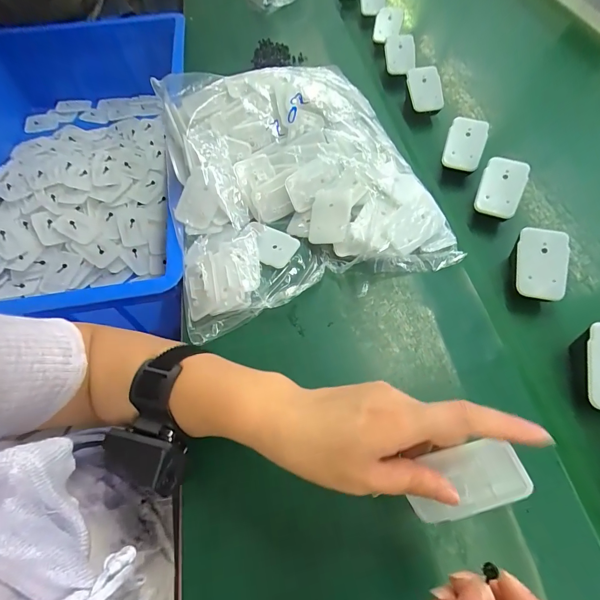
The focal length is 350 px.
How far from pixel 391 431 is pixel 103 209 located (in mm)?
544

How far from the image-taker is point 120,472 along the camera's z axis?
342mm

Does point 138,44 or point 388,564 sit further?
point 138,44

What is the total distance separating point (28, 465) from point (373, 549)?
0.24m

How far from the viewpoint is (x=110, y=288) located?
355 millimetres

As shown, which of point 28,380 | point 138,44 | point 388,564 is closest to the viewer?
point 28,380

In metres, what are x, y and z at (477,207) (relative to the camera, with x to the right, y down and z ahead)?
(0.189, -0.098, 0.369)

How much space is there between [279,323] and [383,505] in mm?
177

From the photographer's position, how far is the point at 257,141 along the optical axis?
0.40 m

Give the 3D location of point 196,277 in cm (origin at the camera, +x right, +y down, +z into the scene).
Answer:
(-10.8, -2.3, 36.2)

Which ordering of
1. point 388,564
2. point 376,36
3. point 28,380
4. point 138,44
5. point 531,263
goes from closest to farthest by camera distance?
point 28,380 → point 388,564 → point 531,263 → point 376,36 → point 138,44

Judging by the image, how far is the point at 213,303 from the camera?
33.9 cm

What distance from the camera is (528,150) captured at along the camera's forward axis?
29.44 inches

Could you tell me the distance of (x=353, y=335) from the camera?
13.07 inches

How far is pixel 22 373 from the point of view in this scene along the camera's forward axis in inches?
8.63

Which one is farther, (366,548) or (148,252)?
(148,252)

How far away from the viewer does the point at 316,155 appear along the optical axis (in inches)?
14.67

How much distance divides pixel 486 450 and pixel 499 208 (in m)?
0.27

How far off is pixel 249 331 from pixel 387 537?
0.672ft

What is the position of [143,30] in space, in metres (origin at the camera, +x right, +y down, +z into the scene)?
(-0.242, -0.416, 0.535)

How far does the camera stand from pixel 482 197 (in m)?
0.37

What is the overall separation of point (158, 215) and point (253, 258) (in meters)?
0.28

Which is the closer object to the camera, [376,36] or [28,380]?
[28,380]
